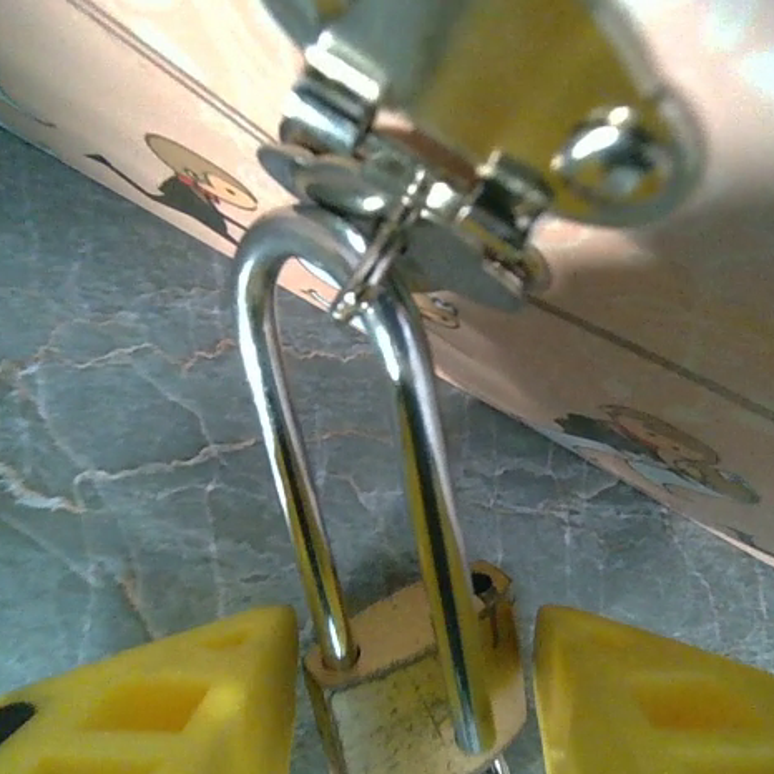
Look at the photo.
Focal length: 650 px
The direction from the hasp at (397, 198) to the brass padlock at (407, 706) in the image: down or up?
down
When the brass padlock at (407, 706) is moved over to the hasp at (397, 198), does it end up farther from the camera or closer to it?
closer
